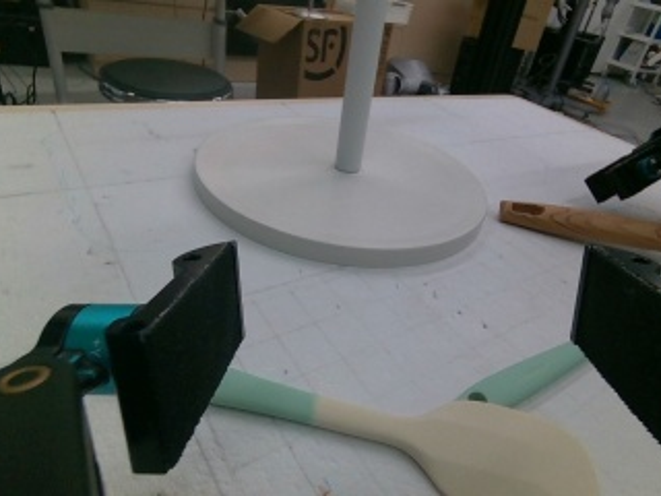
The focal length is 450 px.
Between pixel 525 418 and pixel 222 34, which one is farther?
pixel 222 34

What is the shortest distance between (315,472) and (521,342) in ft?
0.401

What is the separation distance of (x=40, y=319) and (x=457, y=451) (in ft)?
0.566

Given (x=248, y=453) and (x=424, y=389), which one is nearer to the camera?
(x=248, y=453)

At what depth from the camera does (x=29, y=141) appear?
1.040 feet

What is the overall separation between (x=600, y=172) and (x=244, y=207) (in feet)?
0.859

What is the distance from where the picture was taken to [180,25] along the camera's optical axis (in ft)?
5.909

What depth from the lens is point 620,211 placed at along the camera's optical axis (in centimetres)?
36.4

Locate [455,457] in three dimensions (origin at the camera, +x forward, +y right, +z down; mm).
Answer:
(155, 44, 74)

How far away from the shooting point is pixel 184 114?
1.302ft

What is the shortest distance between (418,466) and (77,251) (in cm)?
18.8

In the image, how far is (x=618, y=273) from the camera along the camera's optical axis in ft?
0.269

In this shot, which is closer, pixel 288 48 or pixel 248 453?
pixel 248 453

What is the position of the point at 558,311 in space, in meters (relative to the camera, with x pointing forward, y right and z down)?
(0.240, 0.127, 0.035)

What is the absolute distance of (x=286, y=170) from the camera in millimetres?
310

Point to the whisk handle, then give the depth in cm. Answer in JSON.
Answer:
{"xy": [589, 224], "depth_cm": 29.9}

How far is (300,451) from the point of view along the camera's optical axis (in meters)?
0.157

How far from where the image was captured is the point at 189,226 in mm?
260
